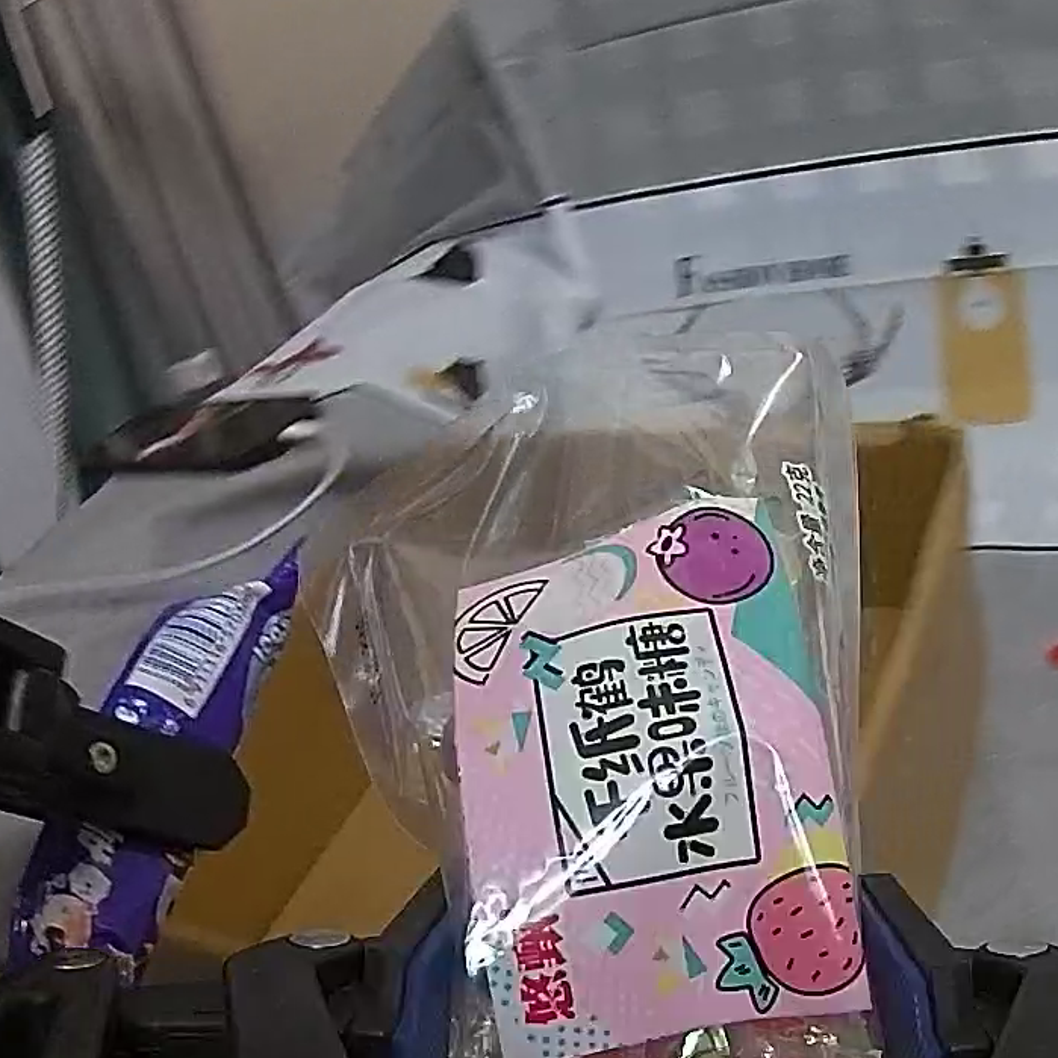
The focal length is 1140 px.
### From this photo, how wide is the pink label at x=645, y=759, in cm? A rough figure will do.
4

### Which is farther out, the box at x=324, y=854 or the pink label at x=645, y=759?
box

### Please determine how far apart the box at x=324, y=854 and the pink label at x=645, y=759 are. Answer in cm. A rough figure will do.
42

